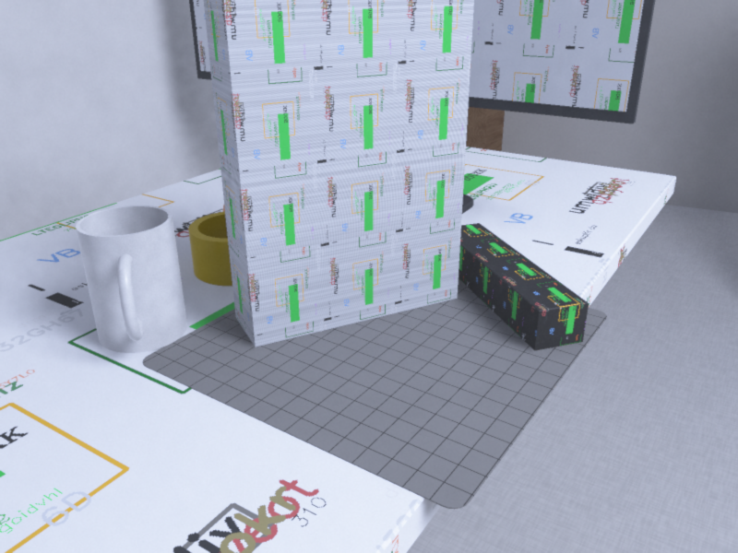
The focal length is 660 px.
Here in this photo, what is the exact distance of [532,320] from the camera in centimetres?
54.0

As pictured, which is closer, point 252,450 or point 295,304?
point 252,450

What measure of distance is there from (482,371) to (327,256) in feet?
0.515

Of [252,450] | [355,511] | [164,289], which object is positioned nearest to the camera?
[355,511]

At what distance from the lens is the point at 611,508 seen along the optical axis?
5.115 ft

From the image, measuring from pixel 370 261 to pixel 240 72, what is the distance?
193mm

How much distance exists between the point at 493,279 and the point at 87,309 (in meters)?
0.379

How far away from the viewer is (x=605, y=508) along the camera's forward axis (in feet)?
5.115

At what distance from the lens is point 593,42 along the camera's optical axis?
0.660m

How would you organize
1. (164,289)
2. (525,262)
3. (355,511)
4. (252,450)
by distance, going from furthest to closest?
1. (525,262)
2. (164,289)
3. (252,450)
4. (355,511)

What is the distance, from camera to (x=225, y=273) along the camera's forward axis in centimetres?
65.6

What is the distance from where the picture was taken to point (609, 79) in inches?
26.17

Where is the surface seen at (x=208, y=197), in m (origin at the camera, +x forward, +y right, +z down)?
(0.921, -0.223, -0.110)

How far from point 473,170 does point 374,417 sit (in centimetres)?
65.4

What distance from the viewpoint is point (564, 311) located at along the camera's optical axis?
0.537 metres

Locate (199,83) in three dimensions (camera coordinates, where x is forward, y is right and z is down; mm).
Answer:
(1075, -276, -315)

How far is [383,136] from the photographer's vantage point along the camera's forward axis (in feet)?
1.739

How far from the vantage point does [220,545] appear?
364 millimetres

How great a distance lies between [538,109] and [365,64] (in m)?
0.284

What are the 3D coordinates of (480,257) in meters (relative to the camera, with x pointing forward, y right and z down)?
(0.626, 0.106, -0.018)

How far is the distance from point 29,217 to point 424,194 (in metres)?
0.591

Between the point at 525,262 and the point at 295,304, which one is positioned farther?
the point at 525,262

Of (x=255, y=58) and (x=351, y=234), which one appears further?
(x=351, y=234)
